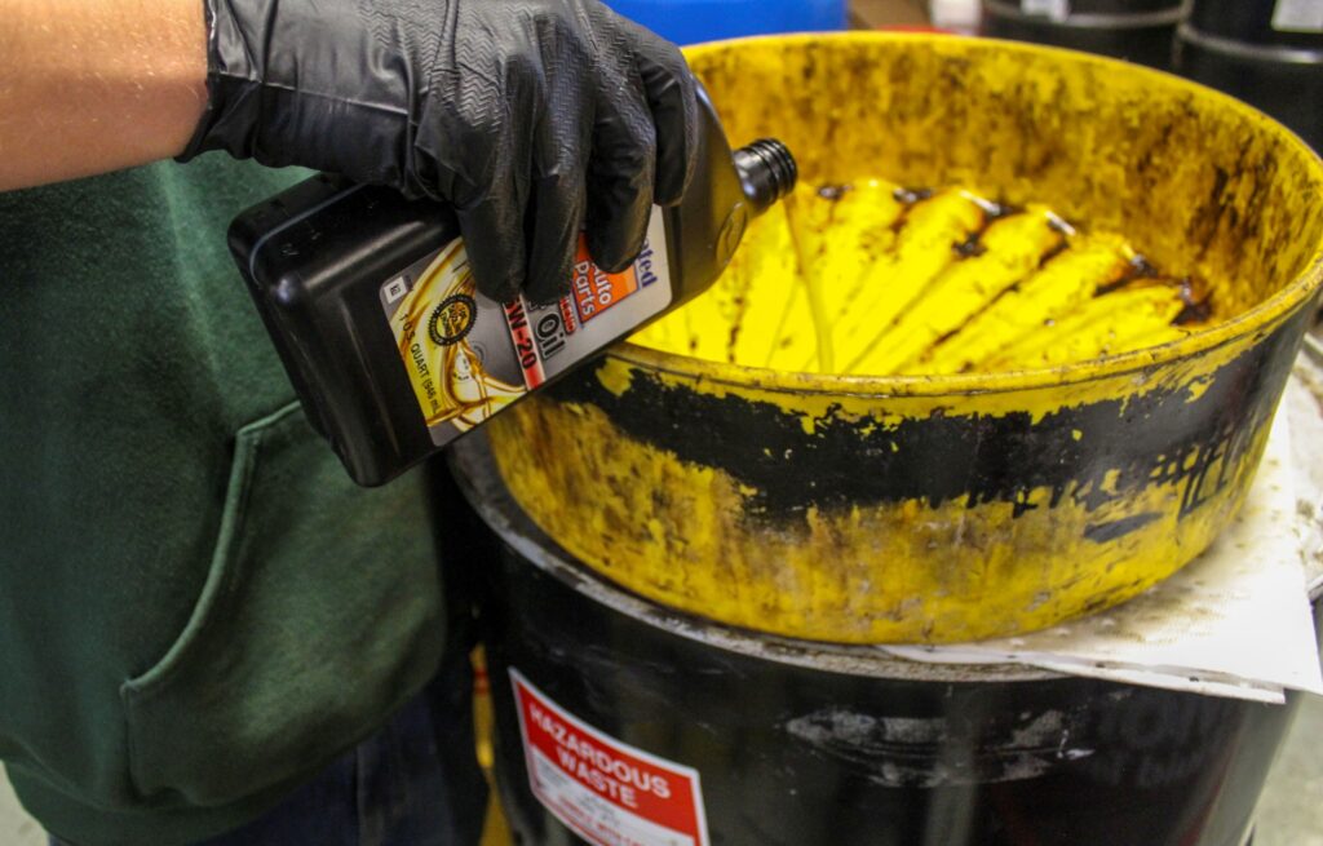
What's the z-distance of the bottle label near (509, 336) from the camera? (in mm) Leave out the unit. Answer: 646
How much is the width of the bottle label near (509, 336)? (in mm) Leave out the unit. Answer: 70
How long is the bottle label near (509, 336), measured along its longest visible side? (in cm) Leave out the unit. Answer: 12.0
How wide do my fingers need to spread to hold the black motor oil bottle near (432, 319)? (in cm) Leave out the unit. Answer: 9.1
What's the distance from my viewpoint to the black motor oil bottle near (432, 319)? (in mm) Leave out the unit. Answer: 616
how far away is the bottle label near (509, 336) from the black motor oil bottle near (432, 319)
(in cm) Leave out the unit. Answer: 4.2
